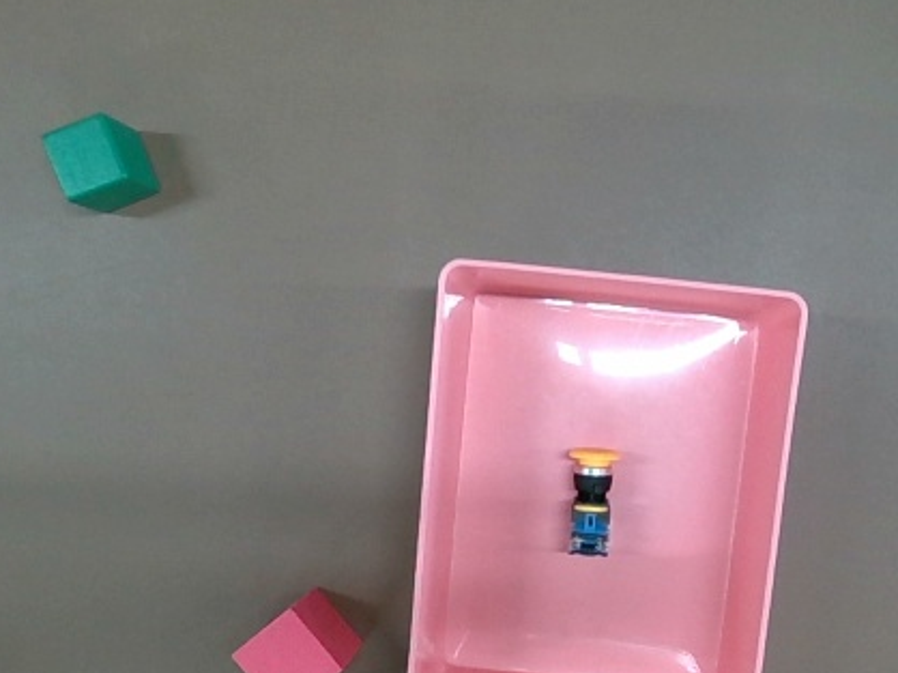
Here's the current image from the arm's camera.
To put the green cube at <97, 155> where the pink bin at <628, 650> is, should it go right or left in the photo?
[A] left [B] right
B
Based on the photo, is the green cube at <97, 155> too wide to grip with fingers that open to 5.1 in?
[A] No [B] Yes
A
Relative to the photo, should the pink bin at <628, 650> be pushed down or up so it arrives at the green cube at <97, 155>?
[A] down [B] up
B
